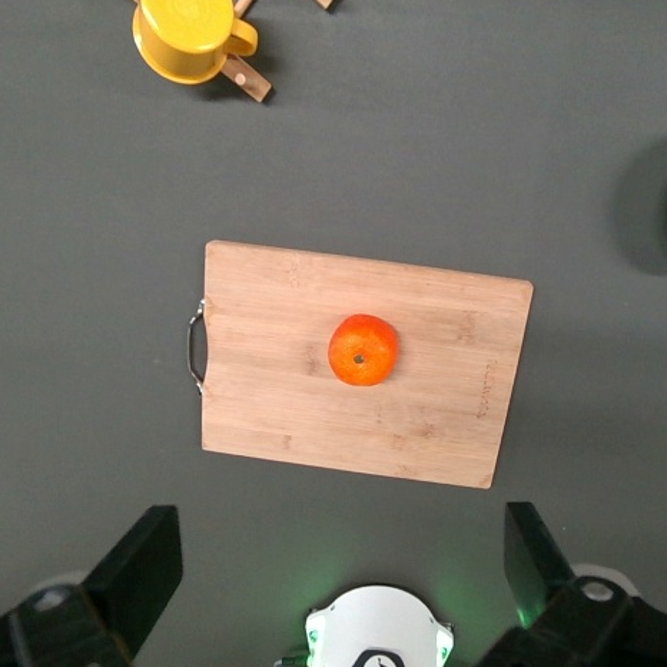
By my estimate, the orange @ (364, 348) is 51.8cm from the camera.
The off-center distance of the wooden cutting board @ (427, 424) from the gripper centerline is 6.2cm right.
Moving straight along its axis, the tool tip reaches the level of the wooden cutting board @ (427, 424) after 43.3cm.
